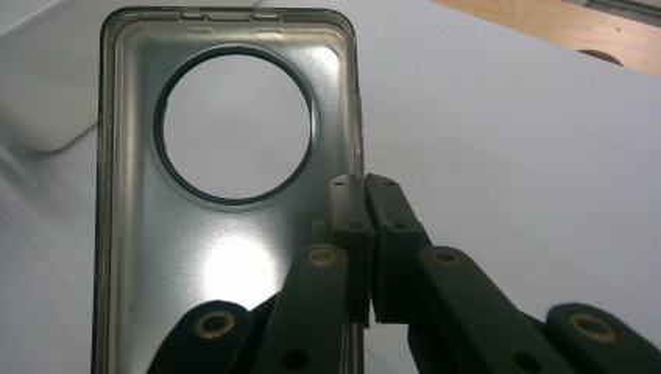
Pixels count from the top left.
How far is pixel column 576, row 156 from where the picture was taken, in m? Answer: Maybe 0.239 metres.
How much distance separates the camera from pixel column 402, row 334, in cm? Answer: Around 19.2 centimetres.
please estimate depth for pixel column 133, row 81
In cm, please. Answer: I'd estimate 11.9 centimetres.
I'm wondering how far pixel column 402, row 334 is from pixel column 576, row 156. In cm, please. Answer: Close to 17.6 centimetres.
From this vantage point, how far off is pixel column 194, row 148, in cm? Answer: Somewhere near 27.4 centimetres.
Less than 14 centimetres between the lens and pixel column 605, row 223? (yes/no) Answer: no
